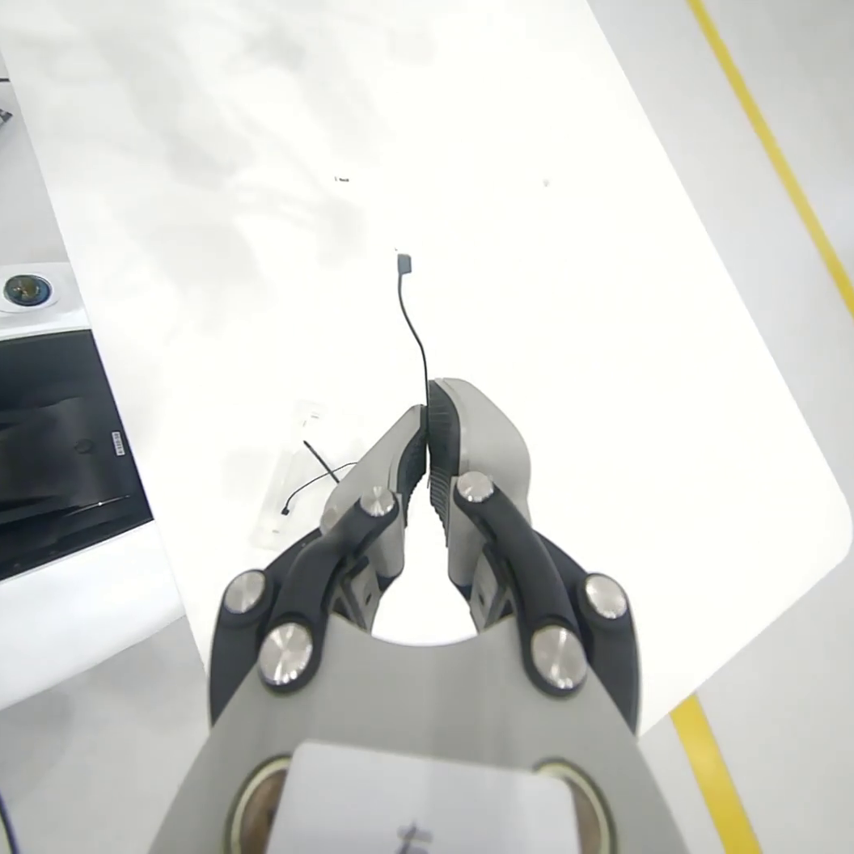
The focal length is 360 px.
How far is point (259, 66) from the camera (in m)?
0.319
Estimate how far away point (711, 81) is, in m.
1.446
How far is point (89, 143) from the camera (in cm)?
27.3
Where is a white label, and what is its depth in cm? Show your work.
Pixel: (348, 799)
Edges: (282, 797), (571, 797)
Size in the image = 571 - 282 = 289 px
Actual size ≈ 3.5 cm
Distance = focal length × actual size / size in the image = 360 × 3.5 / 289 = 4.4 cm
